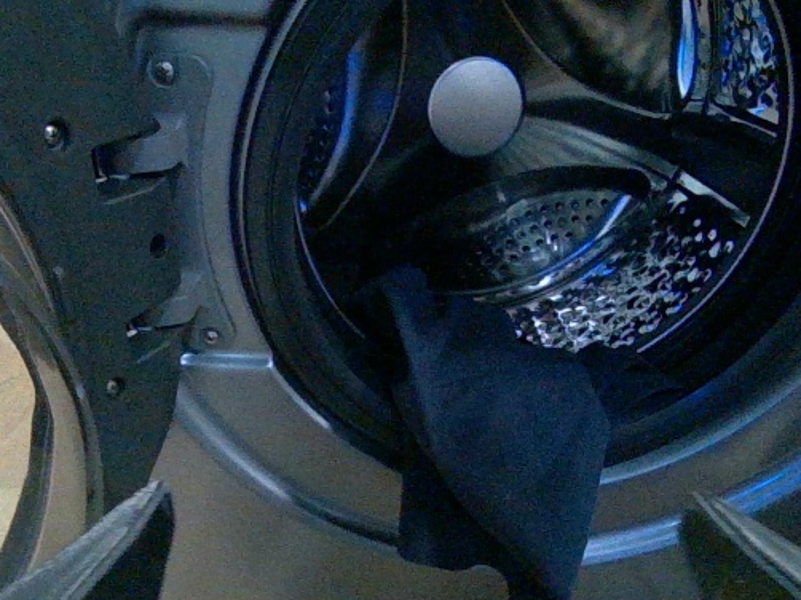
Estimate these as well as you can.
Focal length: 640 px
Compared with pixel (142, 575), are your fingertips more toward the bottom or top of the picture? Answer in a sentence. The fingertips are closer to the top edge than pixel (142, 575).
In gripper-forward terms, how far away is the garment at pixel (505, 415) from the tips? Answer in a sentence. Along where the gripper points, the separation between its tips and the garment at pixel (505, 415) is 30 cm.
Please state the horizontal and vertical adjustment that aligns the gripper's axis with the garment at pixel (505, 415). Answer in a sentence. The alignment correction needed for the garment at pixel (505, 415) in the tool frame is 9 cm to the right and 17 cm down.
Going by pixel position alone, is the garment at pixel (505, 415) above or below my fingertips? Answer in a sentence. The garment at pixel (505, 415) appears above the fingertips in the frame.
